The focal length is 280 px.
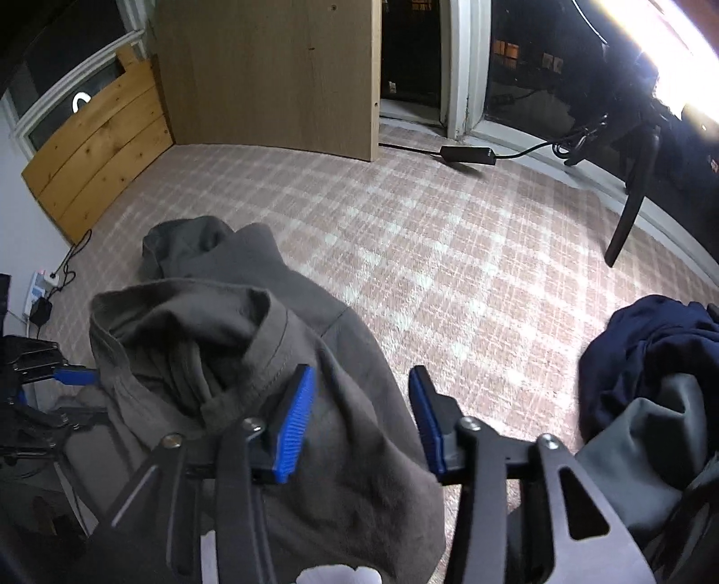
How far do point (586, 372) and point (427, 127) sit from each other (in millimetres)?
360

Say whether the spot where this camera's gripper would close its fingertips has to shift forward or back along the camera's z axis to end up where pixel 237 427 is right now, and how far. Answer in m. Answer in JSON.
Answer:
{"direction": "back", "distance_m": 0.057}

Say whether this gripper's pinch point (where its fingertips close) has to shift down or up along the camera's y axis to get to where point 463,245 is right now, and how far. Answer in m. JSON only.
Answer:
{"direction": "up", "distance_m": 0.086}

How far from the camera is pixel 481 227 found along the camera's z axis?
0.235m

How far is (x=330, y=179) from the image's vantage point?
0.972 ft

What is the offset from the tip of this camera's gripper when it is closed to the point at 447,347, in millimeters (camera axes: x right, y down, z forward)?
(60, -5, 56)

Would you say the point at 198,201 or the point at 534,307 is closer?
the point at 534,307

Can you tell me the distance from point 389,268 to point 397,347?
6.7 centimetres

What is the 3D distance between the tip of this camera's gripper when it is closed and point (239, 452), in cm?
7.5

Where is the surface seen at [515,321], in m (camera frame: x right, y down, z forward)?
(0.118, 0.015, 0.187)

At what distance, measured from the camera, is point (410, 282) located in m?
0.215

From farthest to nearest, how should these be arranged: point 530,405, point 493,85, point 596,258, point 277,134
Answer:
point 277,134, point 493,85, point 596,258, point 530,405

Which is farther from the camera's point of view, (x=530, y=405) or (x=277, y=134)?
(x=277, y=134)

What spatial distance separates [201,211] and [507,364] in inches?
14.69

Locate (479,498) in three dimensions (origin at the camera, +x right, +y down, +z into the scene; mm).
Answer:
(27, 45, 47)

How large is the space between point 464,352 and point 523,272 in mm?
93

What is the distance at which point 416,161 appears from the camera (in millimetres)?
297

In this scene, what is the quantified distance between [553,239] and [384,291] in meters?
0.180

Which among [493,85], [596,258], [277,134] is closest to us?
[596,258]

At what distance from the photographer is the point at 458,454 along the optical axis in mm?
68

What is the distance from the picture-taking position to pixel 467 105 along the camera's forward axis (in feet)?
0.898

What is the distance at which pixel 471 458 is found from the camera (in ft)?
0.207

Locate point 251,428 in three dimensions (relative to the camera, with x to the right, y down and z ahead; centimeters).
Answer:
(-3.3, 3.8, 7.3)

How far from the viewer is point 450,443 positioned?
2.83 inches

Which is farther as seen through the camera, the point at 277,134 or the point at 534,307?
the point at 277,134

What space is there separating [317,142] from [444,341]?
0.310 metres

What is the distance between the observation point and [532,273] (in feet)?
0.672
